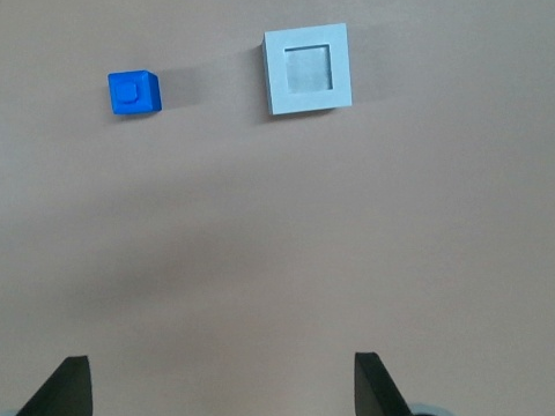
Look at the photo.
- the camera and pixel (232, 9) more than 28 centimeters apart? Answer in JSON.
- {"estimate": true}
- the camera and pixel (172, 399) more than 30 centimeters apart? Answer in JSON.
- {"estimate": true}
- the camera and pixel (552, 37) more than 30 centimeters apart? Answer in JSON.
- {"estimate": true}
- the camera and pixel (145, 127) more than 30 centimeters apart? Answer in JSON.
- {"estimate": true}
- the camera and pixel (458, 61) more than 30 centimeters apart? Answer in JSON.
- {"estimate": true}
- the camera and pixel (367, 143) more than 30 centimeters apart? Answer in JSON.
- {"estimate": true}
